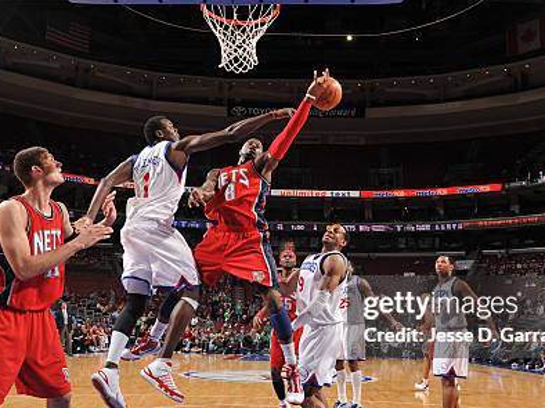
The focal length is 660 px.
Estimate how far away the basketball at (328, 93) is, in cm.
519.1
